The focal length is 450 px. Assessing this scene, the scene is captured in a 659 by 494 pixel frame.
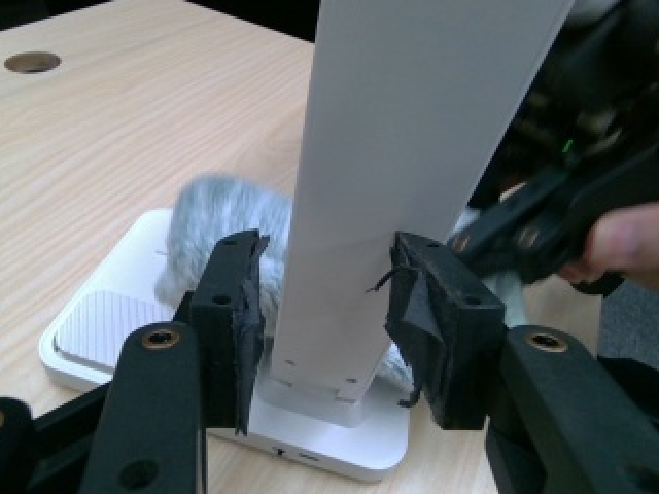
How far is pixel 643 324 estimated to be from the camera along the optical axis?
4.056 ft

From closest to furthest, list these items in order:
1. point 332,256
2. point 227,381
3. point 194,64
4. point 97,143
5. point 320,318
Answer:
1. point 227,381
2. point 332,256
3. point 320,318
4. point 97,143
5. point 194,64

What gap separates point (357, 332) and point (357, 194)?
66 mm

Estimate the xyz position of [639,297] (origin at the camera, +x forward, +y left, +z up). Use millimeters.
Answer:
(1309, -851, -139)

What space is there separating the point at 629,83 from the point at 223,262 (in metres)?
0.14

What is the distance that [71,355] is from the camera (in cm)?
18.5

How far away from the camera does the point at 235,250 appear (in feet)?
0.32

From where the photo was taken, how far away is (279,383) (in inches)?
7.17

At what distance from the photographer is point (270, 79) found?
45.2 cm

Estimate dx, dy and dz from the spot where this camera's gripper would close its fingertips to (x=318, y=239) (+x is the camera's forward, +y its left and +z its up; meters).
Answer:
(0.002, 0.003, 0.008)

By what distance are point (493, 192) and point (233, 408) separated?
0.520 ft

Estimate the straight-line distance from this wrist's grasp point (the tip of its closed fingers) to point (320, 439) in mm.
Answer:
102

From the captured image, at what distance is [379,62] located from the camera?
0.313 ft

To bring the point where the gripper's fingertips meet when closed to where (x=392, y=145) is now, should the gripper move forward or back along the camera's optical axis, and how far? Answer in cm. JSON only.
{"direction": "back", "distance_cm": 2.1}

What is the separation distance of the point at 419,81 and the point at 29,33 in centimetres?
52.0

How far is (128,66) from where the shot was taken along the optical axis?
0.42m

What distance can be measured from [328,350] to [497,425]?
3.66 inches

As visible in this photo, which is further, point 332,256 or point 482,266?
point 482,266

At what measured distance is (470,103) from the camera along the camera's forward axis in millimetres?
91

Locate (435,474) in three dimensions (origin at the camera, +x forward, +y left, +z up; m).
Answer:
(0.197, -0.045, -0.098)

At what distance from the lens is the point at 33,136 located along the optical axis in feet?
1.05

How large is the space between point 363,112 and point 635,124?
0.358ft

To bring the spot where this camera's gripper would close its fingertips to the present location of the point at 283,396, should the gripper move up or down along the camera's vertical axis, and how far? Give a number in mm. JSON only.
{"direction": "down", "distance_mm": 56}

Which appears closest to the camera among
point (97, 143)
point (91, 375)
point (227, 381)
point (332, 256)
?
point (227, 381)

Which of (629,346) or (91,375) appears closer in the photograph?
(91,375)

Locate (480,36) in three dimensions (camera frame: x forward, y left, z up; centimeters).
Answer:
(9.0, -2.9, 4.1)
